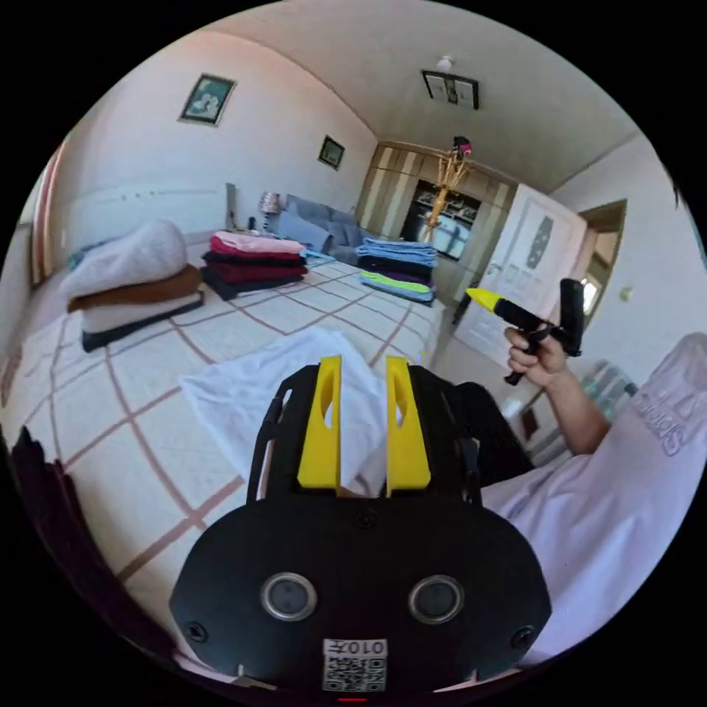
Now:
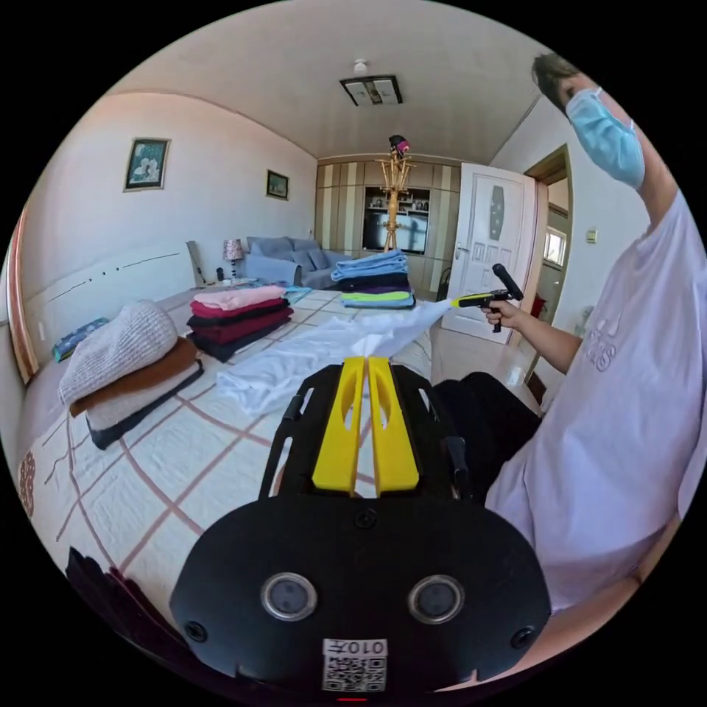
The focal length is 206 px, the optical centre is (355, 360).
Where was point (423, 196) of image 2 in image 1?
[473, 205]
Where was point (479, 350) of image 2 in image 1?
[483, 368]
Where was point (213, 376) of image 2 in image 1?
[210, 310]
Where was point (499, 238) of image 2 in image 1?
[535, 267]
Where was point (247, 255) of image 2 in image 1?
[282, 211]
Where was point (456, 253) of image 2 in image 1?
[488, 269]
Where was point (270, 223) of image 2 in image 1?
[315, 188]
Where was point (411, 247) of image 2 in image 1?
[447, 251]
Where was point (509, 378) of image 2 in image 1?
[507, 406]
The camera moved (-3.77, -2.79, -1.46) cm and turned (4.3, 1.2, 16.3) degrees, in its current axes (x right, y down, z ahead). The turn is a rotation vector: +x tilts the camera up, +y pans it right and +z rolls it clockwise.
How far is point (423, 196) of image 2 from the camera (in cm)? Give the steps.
In image 1: (473, 205)
Lens distortion: too large to triangulate
Depth by eye ≈ 331.7 cm
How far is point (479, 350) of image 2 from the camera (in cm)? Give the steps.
In image 1: (483, 368)
Lens distortion: too large to triangulate
Depth by eye ≈ 226.5 cm
